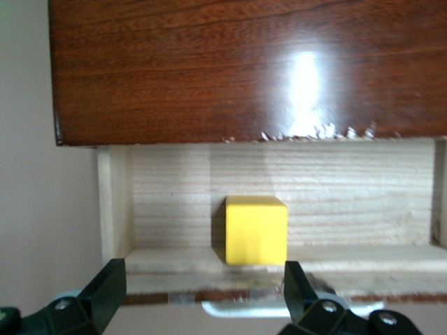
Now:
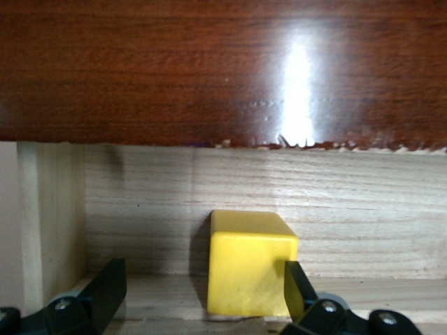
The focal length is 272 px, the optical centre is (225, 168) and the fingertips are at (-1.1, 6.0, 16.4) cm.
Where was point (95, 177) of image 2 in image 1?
[140, 175]
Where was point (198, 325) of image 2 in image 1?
[220, 277]
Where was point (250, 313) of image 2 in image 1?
[257, 265]
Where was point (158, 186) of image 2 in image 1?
[185, 179]
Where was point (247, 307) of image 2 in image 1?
[254, 260]
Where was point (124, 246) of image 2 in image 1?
[162, 226]
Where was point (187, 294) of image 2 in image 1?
[211, 256]
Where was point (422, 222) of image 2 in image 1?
[389, 198]
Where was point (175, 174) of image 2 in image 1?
[198, 170]
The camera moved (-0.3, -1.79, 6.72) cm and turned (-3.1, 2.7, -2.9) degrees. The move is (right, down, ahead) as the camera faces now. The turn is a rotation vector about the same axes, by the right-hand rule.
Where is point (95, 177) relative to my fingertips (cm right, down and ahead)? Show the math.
Match in image 1: (140, 175)
Lens distortion: small
Without the rotation = (140, 175) rotated by (3.1, -2.7, 2.9) degrees = (126, 156)
Disparity in x = 126 − 95 = 31 px
Pixels from centre = 126 − 225 = -99 px
Depth = (focal length × move right − pixels from centre × move ahead) ÷ disparity = (272 × (-0.3) − (-99) × 6.72) ÷ 31 = (-81.6 − (-665.28)) ÷ 31 = 583.68 ÷ 31 = 18.8 cm
Right of the camera = (x − centre x) × depth ÷ focal length = (95 − 225) × 18.8 ÷ 272 = -9.0 cm
Down from the camera = (y − centre y) × depth ÷ focal length = (177 − 168) × 18.8 ÷ 272 = 0.6 cm
Offset = (right, down, depth) − fingertips = (-9.0, 0.6, 18.8) − (-1.1, 6.0, 16.4) = (-7.9, -5.4, 2.4) cm
Is that point where the fingertips would close? no
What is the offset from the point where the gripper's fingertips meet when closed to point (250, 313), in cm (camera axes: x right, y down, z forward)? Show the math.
Match in image 1: (257, 265)
Lens distortion: small
Without the rotation = (257, 265) rotated by (3.1, -2.7, 2.9) degrees = (239, 249)
Disparity in y = 249 − 313 = -64 px
Pixels from centre = 249 − 168 = 81 px
Depth = (focal length × move down − pixels from centre × move ahead) ÷ disparity = (272 × (-1.79) − 81 × 6.72) ÷ (-64) = (-486.88 − 544.32) ÷ (-64) = -1031.2 ÷ (-64) = 16.1 cm
Right of the camera = (x − centre x) × depth ÷ focal length = (250 − 225) × 16.1 ÷ 272 = 1.5 cm
Down from the camera = (y − centre y) × depth ÷ focal length = (313 − 168) × 16.1 ÷ 272 = 8.6 cm
Offset = (right, down, depth) − fingertips = (1.5, 8.6, 16.1) − (-1.1, 6.0, 16.4) = (2.6, 2.6, -0.3) cm
Is that point where the fingertips would close? no
